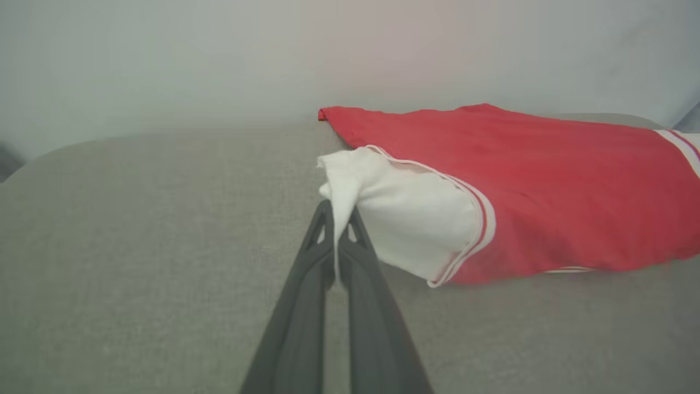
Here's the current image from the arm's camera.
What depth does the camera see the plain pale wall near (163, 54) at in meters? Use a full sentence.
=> The range from the camera to the plain pale wall near (163, 54) is 0.466 meters.
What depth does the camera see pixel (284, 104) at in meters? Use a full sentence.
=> The range from the camera to pixel (284, 104) is 0.562 meters.
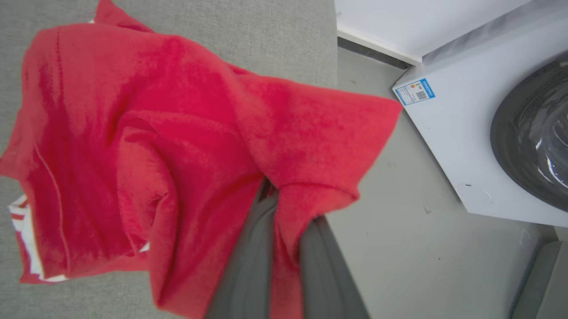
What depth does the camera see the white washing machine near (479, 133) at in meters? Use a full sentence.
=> The range from the camera to the white washing machine near (479, 133) is 0.701 meters.
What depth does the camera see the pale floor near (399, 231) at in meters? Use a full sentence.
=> The range from the camera to the pale floor near (399, 231) is 0.793 meters.
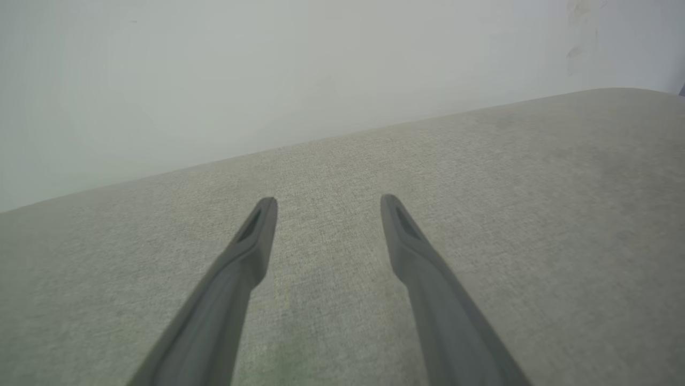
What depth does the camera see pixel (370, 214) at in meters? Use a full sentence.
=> The range from the camera to pixel (370, 214) is 0.192 meters.
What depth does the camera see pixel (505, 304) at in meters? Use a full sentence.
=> The range from the camera to pixel (505, 304) is 0.128 meters.
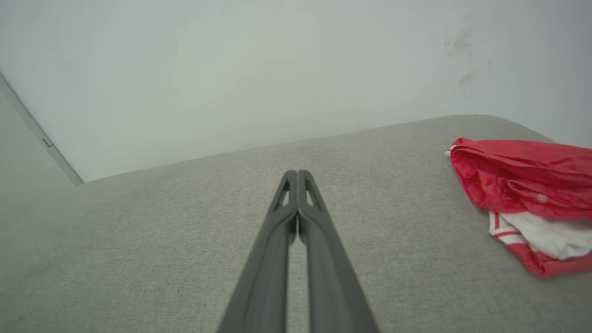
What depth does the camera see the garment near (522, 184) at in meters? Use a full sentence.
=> The range from the camera to the garment near (522, 184) is 0.212 meters.
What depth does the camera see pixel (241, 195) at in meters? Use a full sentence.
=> The range from the camera to pixel (241, 195) is 0.343 meters.
